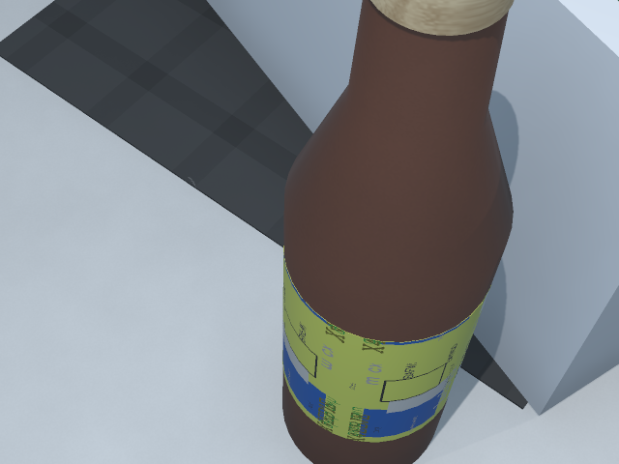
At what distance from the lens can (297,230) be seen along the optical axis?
0.792 ft

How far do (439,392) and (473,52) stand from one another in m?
0.144

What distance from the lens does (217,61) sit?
457 millimetres

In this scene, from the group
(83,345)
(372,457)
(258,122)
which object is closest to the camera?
(372,457)

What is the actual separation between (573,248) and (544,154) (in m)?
0.032

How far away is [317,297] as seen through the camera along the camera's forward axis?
0.251 m

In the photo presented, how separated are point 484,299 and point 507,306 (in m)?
0.089

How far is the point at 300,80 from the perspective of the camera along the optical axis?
0.420 m

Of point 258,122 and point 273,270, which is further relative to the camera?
point 258,122

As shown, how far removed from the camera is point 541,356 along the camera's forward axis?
0.341 metres

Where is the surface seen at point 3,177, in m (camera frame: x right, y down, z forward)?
(-0.134, -0.024, 0.419)

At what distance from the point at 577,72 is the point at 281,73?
0.670ft

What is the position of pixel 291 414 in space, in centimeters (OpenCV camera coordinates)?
(-0.6, 6.5, 34.0)

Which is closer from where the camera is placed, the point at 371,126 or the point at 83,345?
the point at 371,126

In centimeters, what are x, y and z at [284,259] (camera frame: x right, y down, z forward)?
(-0.7, 0.8, 26.7)

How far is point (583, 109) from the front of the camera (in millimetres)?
256

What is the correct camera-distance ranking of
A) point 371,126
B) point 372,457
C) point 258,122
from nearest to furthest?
point 371,126
point 372,457
point 258,122

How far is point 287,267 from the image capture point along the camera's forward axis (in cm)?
26.4

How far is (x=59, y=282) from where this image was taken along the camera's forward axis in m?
0.392

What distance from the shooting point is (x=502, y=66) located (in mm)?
280

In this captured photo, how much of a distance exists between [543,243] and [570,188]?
3.2 cm

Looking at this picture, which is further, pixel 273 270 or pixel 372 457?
pixel 273 270

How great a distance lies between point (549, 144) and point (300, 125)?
17.8 cm
